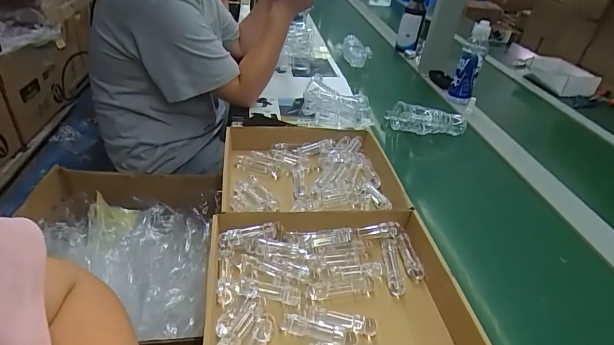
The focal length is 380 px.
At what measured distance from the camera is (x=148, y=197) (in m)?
0.887

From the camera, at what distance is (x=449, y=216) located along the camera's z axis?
1070mm

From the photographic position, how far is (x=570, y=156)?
166.0 centimetres

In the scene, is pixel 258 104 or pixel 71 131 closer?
pixel 258 104

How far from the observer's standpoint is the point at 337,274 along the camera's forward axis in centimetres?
52.8

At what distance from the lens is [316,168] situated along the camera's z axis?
76.2 centimetres

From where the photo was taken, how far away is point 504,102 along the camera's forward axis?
163.1cm

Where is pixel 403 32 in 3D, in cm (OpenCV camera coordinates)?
(39.1, -56.8, 153.1)

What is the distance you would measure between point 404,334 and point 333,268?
13.3 cm

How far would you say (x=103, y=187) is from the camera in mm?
874

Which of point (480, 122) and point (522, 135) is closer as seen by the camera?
point (480, 122)

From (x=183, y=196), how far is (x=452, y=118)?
690mm

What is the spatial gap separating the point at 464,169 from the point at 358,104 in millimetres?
388

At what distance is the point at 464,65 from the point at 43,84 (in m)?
2.053

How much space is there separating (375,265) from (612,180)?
1.409m

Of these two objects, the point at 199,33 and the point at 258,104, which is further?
the point at 258,104

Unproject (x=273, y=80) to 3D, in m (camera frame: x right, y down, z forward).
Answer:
(-0.110, -0.305, 1.256)

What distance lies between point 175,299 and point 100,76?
0.575m

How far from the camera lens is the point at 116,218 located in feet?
2.542

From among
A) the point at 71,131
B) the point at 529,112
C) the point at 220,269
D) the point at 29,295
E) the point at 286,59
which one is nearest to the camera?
the point at 29,295

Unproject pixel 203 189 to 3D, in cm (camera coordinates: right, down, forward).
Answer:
(-24.3, 4.1, 89.2)

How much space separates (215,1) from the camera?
1.096 meters

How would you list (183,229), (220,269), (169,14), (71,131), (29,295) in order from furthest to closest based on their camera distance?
(71,131)
(183,229)
(169,14)
(220,269)
(29,295)
